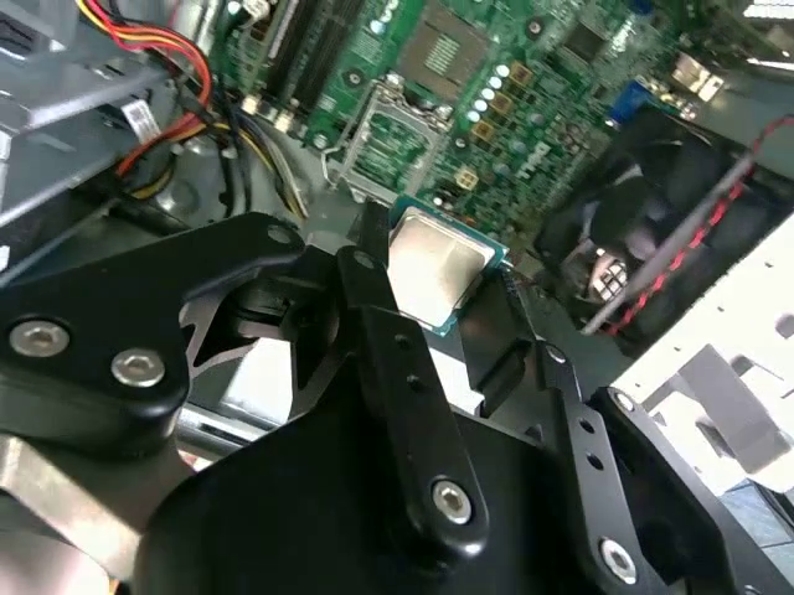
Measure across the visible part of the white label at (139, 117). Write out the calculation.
Real size ≈ 2.1 cm
Endpoints: (132, 102), (151, 139)
Size in the image = sqrt((151 - 132)^2 + (139 - 102)^2) = 42 px
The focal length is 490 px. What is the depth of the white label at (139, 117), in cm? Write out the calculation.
Distance from the camera = focal length * real size / size in the image = 490 * 2.1 / 42 = 24.5 cm
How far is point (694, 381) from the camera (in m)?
0.348
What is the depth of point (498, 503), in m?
0.074
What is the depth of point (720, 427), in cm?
31.2
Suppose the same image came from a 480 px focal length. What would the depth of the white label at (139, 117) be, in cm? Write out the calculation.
Distance from the camera = focal length * real size / size in the image = 480 * 2.1 / 42 = 24.0 cm
